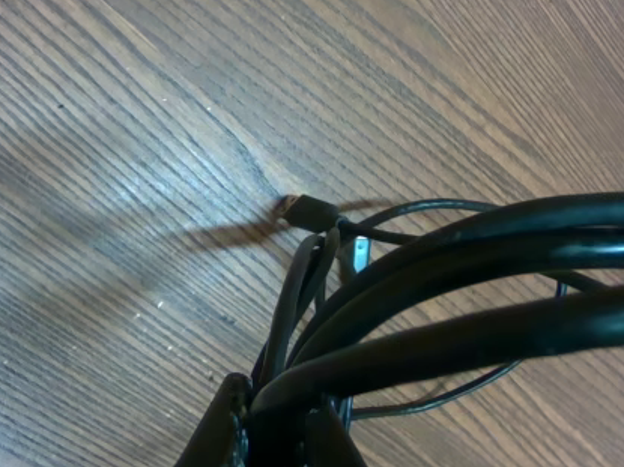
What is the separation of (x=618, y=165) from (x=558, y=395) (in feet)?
0.53

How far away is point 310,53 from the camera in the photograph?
0.774ft

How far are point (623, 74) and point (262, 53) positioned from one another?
0.887 ft

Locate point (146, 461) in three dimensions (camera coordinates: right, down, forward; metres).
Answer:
(-0.071, 0.097, 0.204)

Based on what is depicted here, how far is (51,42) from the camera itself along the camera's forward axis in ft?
0.60

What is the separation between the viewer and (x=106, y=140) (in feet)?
0.64

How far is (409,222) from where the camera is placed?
10.46 inches

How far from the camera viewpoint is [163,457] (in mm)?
207

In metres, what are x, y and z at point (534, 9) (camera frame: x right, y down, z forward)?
(0.137, -0.138, 0.307)

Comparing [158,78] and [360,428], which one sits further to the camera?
[360,428]

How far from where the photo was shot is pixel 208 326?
215 mm

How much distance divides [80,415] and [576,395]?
304 millimetres

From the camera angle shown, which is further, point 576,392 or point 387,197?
point 576,392

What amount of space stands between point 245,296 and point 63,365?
80 mm

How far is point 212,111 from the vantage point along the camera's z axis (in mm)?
214

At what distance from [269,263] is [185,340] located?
2.02 inches

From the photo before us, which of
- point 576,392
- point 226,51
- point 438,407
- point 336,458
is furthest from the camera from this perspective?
point 576,392

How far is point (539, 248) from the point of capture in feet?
0.27

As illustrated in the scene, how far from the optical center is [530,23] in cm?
30.5

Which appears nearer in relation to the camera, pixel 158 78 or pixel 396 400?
pixel 158 78

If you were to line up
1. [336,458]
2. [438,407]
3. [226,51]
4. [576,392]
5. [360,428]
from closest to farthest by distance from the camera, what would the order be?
[336,458] < [226,51] < [360,428] < [438,407] < [576,392]

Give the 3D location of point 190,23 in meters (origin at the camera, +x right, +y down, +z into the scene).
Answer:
(-0.053, -0.092, 0.209)

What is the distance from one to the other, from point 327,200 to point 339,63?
0.07 metres
